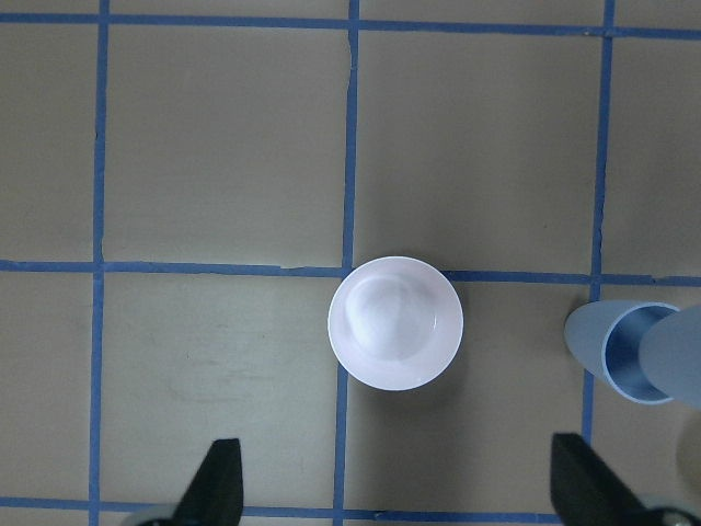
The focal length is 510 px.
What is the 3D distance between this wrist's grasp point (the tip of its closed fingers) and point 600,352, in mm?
303

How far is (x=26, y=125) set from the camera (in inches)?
19.32

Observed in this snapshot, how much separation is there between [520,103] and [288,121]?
0.737 feet

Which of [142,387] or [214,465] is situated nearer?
[214,465]

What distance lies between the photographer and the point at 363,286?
19.34 inches

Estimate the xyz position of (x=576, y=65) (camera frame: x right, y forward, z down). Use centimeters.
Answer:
(21.3, 48.7, -18.9)

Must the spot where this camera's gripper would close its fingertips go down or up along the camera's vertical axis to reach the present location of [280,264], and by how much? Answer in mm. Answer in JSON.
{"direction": "up", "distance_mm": 56}

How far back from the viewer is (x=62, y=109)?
490mm

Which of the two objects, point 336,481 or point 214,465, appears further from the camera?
point 336,481

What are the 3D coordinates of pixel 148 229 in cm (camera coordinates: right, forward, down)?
(-20.1, 49.3, -3.2)

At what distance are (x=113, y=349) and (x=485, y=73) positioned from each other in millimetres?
450

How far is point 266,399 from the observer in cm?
49.8

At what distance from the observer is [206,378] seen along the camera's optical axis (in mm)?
497

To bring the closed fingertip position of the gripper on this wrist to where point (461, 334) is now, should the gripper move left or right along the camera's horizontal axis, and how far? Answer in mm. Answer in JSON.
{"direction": "right", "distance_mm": 85}

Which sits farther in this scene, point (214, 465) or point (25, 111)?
point (25, 111)

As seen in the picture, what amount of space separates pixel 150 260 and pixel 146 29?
0.732 feet

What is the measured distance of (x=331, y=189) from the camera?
492mm

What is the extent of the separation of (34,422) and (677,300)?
0.643 metres

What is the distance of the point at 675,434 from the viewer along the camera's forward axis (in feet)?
1.630

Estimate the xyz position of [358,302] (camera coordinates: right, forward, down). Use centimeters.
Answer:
(0.3, 49.2, 4.0)

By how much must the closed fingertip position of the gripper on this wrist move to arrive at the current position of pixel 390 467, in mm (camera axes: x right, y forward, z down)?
(23, 339, 144)

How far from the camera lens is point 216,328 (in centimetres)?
49.6

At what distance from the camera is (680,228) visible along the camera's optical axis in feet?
1.608

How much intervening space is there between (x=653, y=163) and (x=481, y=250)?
7.31 inches

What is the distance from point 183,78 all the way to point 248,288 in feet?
0.697
